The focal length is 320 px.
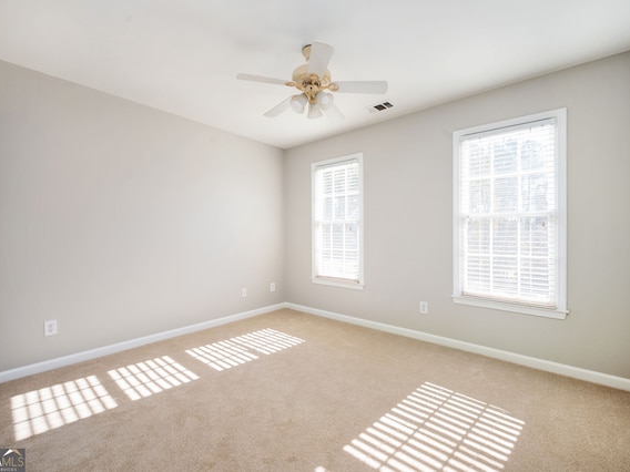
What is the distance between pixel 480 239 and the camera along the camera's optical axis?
3125mm

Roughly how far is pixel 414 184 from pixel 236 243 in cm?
240

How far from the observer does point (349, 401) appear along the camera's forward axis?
226cm

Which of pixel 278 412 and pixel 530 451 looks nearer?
pixel 530 451

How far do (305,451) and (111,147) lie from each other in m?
3.13

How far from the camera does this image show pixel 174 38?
219 centimetres

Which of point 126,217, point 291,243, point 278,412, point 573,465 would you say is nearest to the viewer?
point 573,465

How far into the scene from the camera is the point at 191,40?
7.26 feet

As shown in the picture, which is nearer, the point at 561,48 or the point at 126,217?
the point at 561,48

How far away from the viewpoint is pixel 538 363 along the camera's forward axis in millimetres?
2779

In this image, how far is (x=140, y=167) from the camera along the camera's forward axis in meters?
3.29

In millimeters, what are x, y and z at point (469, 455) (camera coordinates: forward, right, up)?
(1745, 845, -1205)

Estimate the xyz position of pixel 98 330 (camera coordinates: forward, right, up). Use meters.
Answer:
(2.98, -2.07, -0.91)

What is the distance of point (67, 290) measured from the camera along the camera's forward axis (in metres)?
2.79

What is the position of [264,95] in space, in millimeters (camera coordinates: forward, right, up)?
(3058, -491, 1360)

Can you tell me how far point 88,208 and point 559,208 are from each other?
4158mm

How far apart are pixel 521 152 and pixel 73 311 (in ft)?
14.1

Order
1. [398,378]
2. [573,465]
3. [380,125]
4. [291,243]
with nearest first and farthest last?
[573,465] → [398,378] → [380,125] → [291,243]

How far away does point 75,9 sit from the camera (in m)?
1.91

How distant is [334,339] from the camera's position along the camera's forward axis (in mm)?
3547

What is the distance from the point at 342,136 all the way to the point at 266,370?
9.88 feet

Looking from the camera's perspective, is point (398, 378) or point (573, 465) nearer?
point (573, 465)

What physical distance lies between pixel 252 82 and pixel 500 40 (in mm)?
1946
